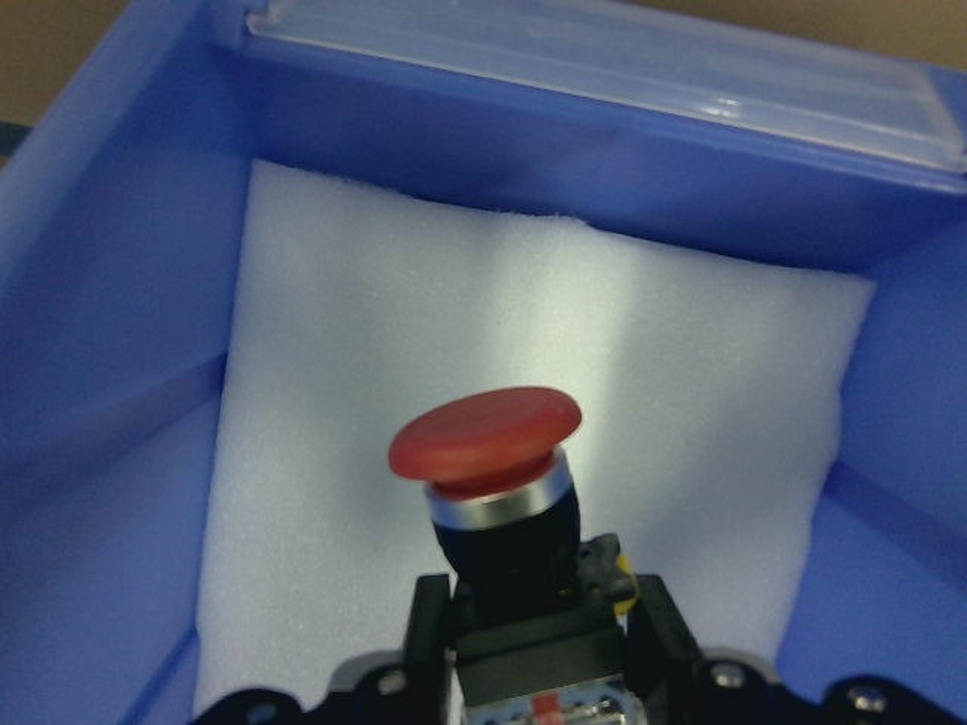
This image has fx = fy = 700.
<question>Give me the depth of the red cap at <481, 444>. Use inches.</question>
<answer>About 5.3 in.</answer>
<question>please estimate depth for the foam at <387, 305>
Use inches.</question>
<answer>Roughly 7.8 in from the viewpoint.</answer>
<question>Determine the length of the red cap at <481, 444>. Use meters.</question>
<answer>Approximately 0.040 m.</answer>
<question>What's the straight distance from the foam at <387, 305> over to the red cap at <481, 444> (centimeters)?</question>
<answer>roughly 7.6 cm</answer>
